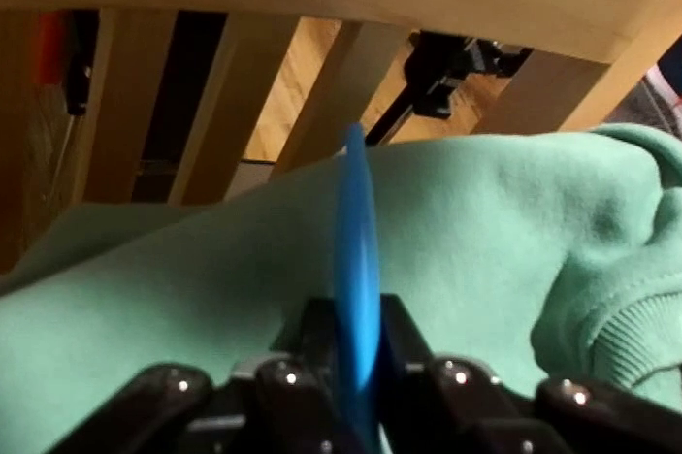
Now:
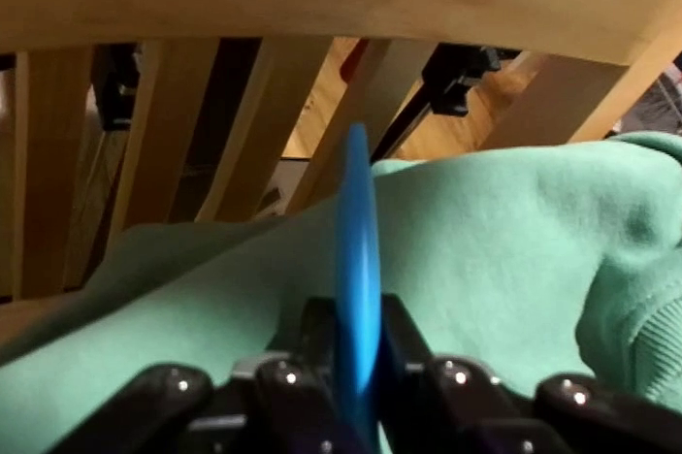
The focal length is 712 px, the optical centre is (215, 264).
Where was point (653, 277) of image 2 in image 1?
[617, 276]
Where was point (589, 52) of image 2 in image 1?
[568, 48]
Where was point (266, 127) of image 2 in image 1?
[231, 108]
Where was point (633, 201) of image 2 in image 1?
[600, 195]
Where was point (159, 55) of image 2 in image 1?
[112, 30]
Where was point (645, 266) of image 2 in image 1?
[610, 264]
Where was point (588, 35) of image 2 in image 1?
[566, 29]
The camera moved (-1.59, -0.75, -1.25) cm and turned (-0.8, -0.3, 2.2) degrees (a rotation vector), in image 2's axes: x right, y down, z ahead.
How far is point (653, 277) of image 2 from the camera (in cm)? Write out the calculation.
In image 1: (617, 276)
Lens distortion: small
Without the rotation = (617, 276) rotated by (0.8, 0.3, -2.2) degrees = (622, 251)
Parallax in x = 622 - 653 = -31 px
Pixels from centre = 622 - 215 = 407 px
Depth = (focal length * move right - pixels from centre * move ahead) / parallax = (712 * (-1.59) - 407 * (-1.25)) / (-31) = (-1132.08 - (-508.75)) / (-31) = -623.33 / (-31) = 20.1 cm
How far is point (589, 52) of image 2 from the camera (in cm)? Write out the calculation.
In image 1: (568, 48)
Lens distortion: small
Without the rotation = (568, 48) rotated by (0.8, 0.3, -2.2) degrees = (565, 23)
Parallax in y = 23 - 52 = -29 px
Pixels from centre = 23 - 264 = -241 px
Depth = (focal length * move down - pixels from centre * move ahead) / parallax = (712 * (-0.75) - (-241) * (-1.25)) / (-29) = (-534 - 301.25) / (-29) = -835.25 / (-29) = 28.8 cm
